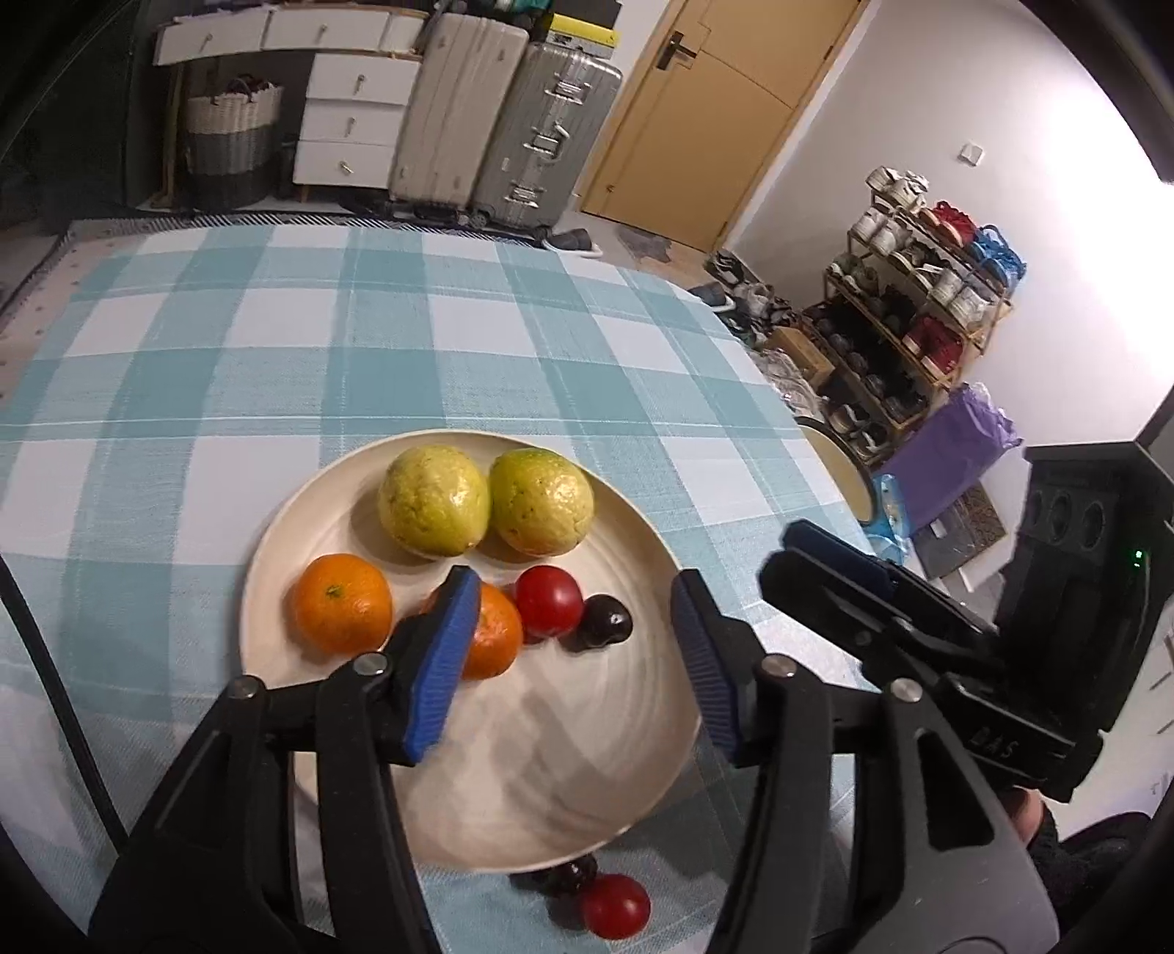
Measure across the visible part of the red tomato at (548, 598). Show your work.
Actual size ~ 3.1 cm
Opposite edges: (536, 566), (562, 635)
Size in the image = sqrt((562 - 536)**2 + (635 - 566)**2) = 74 px
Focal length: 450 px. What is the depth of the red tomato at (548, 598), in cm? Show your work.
Depth = focal length * actual size / size in the image = 450 * 3.1 / 74 = 18.9 cm
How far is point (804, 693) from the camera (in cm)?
6.4
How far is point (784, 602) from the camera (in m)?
0.12
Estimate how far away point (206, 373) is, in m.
0.20
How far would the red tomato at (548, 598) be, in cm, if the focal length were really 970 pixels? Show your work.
Depth = focal length * actual size / size in the image = 970 * 3.1 / 74 = 40.6 cm
